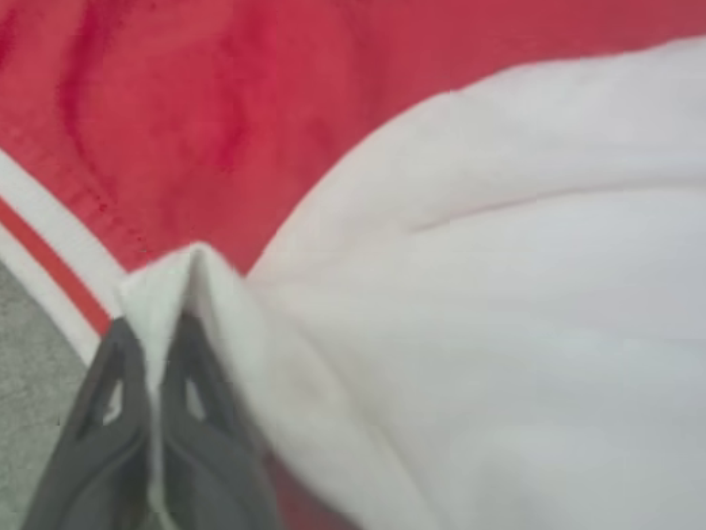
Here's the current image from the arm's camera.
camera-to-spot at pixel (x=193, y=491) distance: 7.0 cm.
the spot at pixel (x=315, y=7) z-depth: 14.0 cm.
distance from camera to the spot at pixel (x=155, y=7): 13.4 cm.
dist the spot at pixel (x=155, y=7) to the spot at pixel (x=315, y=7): 3.3 cm.
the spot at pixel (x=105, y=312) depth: 10.3 cm.
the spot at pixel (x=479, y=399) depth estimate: 9.9 cm.
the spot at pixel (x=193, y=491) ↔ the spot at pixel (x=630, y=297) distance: 7.3 cm.
